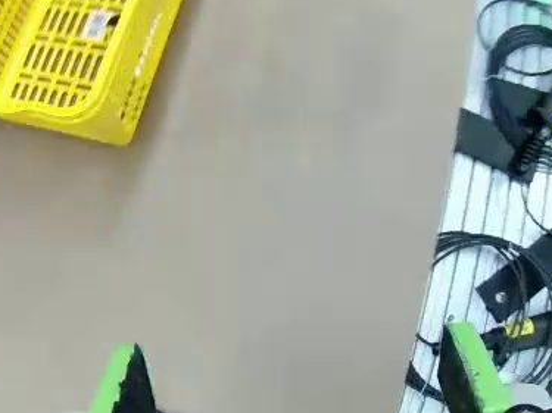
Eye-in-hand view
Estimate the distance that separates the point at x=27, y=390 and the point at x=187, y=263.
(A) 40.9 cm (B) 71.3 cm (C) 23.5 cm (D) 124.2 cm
(C)

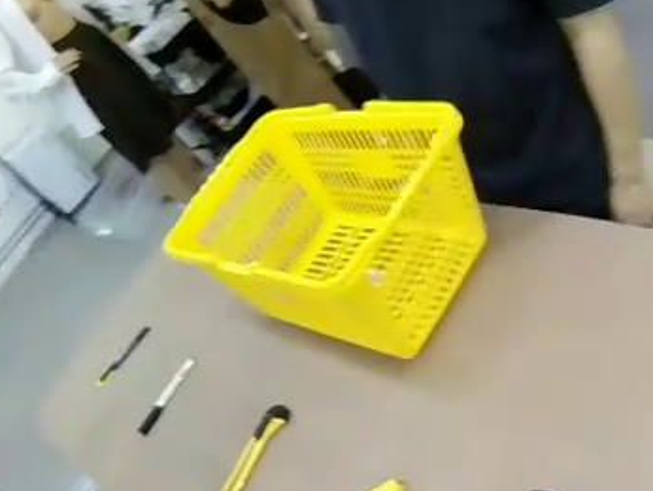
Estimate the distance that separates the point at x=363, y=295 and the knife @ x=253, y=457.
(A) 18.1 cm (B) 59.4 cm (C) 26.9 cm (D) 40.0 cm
(C)

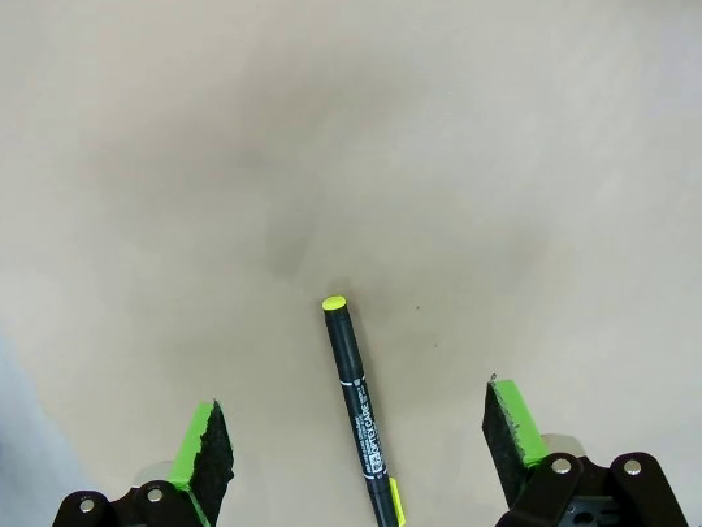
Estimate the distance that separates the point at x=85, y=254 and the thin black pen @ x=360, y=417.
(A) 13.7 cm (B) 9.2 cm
(A)

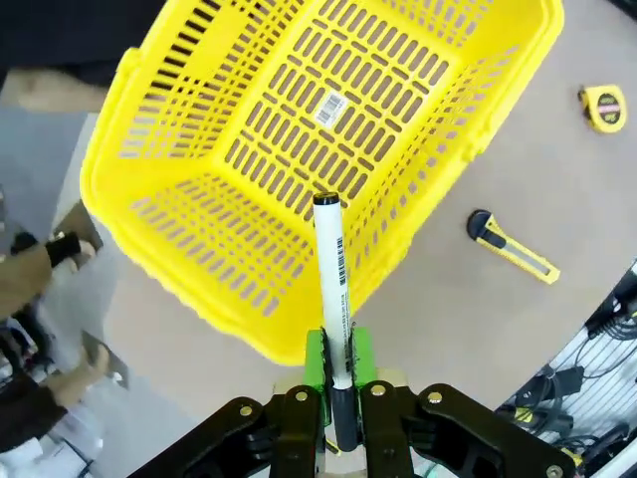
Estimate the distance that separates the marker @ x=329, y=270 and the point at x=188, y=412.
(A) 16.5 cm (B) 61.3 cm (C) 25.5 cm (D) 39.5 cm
(B)

